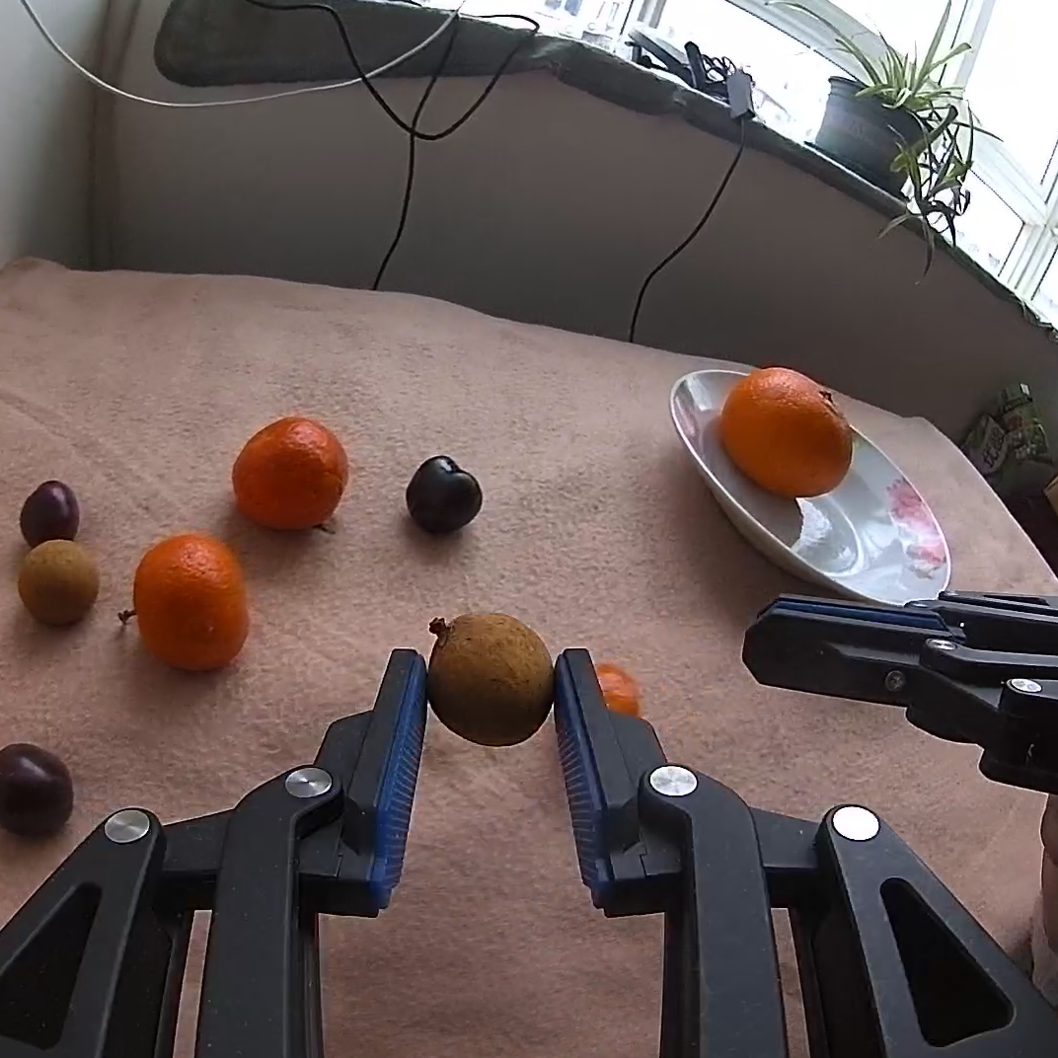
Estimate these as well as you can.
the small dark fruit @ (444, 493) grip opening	2.6 centimetres
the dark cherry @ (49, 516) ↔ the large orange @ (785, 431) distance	30.3 centimetres
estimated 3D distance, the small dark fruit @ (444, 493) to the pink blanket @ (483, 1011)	16.2 centimetres
